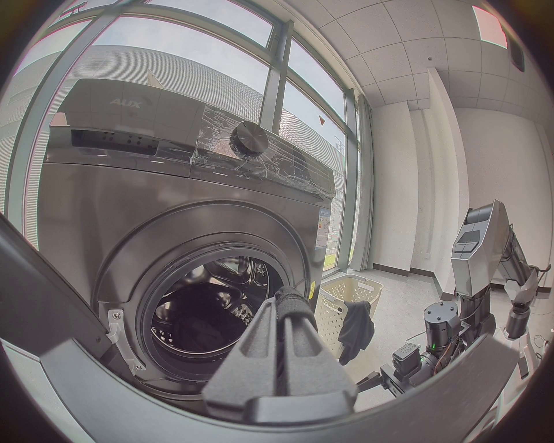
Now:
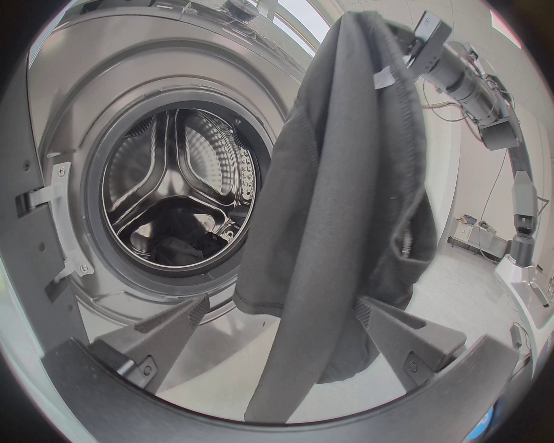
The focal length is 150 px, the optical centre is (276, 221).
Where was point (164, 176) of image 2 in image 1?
hidden
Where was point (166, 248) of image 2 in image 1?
[189, 327]
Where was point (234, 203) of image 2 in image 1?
[249, 281]
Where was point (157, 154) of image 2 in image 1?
hidden
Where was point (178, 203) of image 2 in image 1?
[199, 287]
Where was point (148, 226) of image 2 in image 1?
[172, 303]
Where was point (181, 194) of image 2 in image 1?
[202, 279]
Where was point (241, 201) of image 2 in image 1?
[256, 280]
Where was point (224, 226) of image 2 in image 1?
[239, 300]
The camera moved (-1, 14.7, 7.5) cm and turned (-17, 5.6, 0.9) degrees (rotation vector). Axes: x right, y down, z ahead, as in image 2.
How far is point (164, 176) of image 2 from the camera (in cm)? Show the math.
In image 1: hidden, so can't triangulate
Depth ≈ 34.7 cm
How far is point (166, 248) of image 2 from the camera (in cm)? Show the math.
In image 1: (189, 327)
Lens distortion: too large to triangulate
Depth ≈ 34.7 cm
